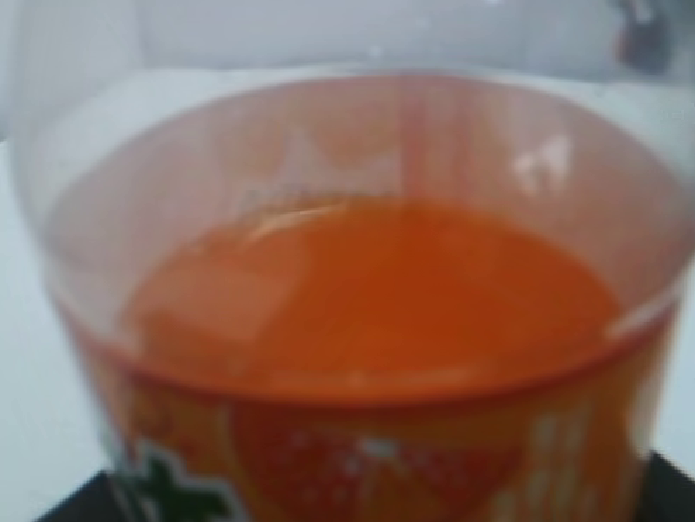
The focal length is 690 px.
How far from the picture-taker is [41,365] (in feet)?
0.917

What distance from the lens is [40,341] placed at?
0.960ft

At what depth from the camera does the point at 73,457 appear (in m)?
0.237

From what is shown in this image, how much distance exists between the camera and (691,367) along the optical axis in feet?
0.875

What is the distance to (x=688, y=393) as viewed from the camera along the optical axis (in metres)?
0.256

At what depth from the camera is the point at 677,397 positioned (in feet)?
0.834

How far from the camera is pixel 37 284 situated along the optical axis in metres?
0.328

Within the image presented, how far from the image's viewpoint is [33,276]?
0.336 m

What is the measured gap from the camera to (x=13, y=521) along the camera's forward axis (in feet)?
0.712
